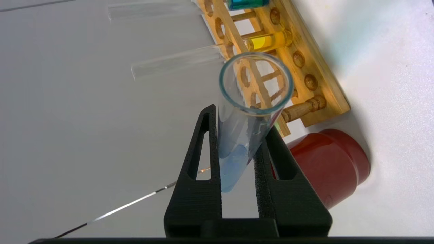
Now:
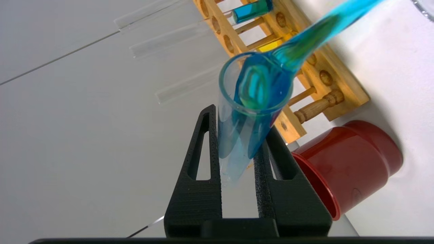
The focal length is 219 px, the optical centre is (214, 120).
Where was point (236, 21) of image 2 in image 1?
[230, 7]
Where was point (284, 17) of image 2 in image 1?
[278, 14]
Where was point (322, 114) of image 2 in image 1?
[300, 118]
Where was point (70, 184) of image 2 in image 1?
out of view
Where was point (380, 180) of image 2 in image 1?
[350, 189]
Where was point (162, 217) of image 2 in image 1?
[112, 212]
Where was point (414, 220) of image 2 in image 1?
[367, 229]
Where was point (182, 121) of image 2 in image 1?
[150, 109]
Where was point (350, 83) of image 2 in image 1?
[334, 90]
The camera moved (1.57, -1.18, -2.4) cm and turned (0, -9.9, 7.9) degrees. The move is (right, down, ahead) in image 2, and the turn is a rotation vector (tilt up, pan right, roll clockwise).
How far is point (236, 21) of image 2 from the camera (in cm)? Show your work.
Same point in image 1: (230, 7)
Lens distortion: small
Without the rotation = (230, 7) rotated by (0, 9.9, -7.9) degrees = (253, 1)
Disparity in y = 1 - 21 = -20 px
Pixels from centre = 1 - 120 = -119 px
Depth = (focal length × move down - pixels from centre × move ahead) / disparity = (219 × (-1.18) - (-119) × (-2.4)) / (-20) = (-258.42 - 285.6) / (-20) = -544.02 / (-20) = 27.2 cm
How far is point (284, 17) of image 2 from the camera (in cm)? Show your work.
Same point in image 1: (278, 14)
Lens distortion: small
Without the rotation = (278, 14) rotated by (0, 9.9, -7.9) degrees = (305, -4)
Disparity in x = 305 - 284 = 21 px
Pixels from centre = 305 - 214 = 91 px
Depth = (focal length × move right - pixels from centre × move ahead) / disparity = (219 × 1.57 - 91 × (-2.4)) / 21 = (343.83 - (-218.4)) / 21 = 562.23 / 21 = 26.8 cm
